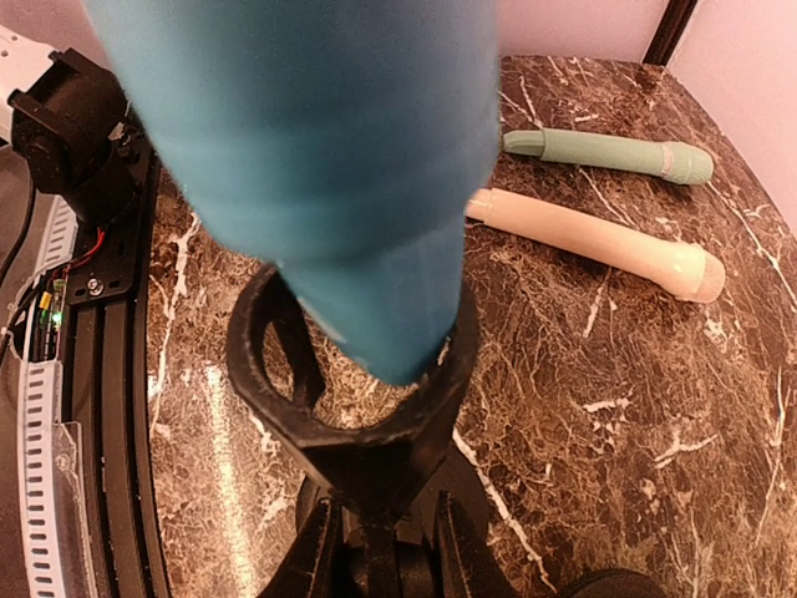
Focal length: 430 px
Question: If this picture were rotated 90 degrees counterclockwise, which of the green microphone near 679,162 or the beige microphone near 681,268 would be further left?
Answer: the green microphone

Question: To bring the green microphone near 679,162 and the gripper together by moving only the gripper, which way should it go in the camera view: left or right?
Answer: right

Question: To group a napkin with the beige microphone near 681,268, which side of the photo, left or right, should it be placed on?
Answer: right

